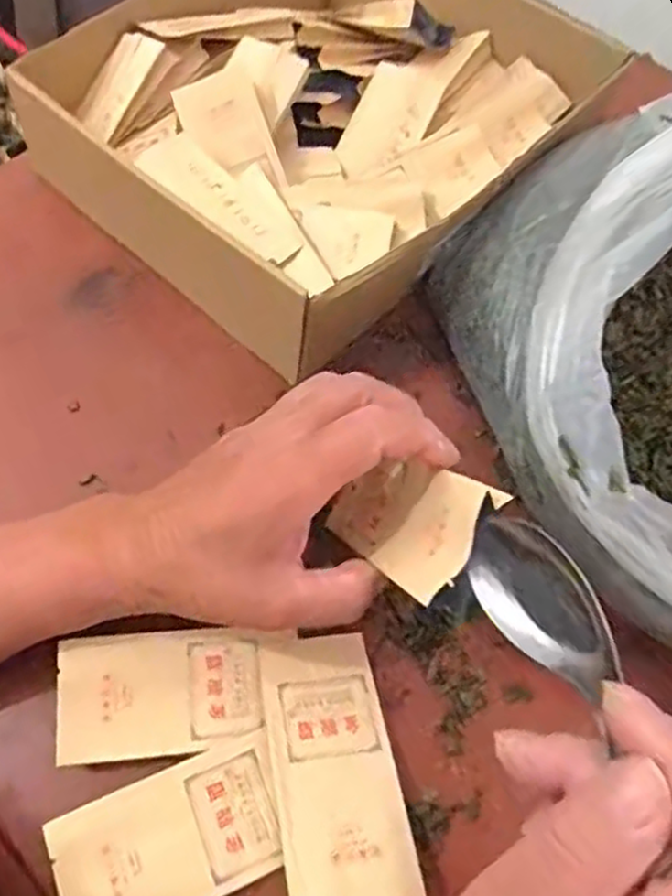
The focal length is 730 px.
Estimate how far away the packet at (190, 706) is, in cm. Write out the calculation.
Opposite edges: (57, 655), (294, 639)
Real size ≈ 10.7 cm
Size in the image = √((294 - 57)² + (655 - 639)²) = 238 px
Distance from the camera = focal length · real size / size in the image = 730 · 10.7 / 238 = 32.8 cm
